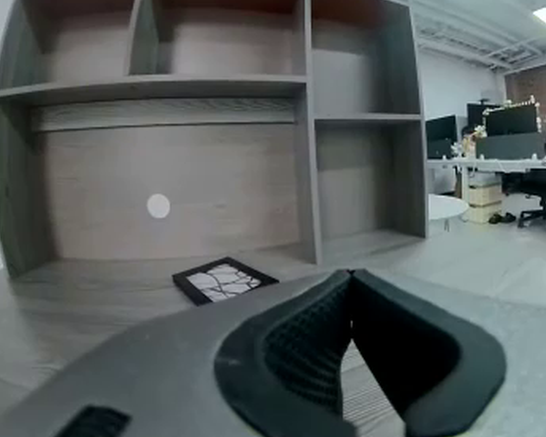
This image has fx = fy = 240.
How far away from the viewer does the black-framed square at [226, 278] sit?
0.413 m.
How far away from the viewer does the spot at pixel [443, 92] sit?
3.150 m.
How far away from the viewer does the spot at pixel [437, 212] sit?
0.853 m.
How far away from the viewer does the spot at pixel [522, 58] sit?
2.419 m.
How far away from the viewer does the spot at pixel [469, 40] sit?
2.423 m.
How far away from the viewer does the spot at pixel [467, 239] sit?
0.416 m.
